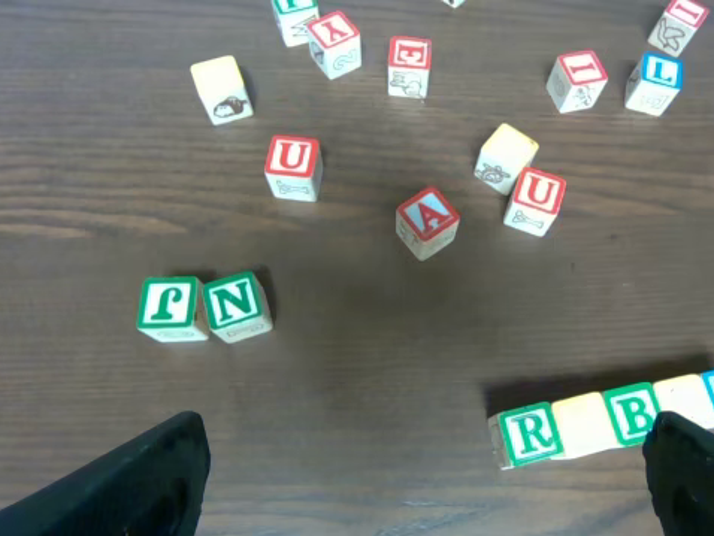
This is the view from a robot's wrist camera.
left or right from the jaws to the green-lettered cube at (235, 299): left
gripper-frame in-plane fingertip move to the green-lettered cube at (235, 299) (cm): left: 10.5 and down: 6.3
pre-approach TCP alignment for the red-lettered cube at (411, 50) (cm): left: 0.8 and up: 6.1
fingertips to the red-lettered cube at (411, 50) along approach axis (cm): 31.4
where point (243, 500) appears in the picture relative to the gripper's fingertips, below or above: below
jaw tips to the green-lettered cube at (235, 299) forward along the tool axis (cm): 16.6
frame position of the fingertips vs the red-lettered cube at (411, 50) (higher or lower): lower
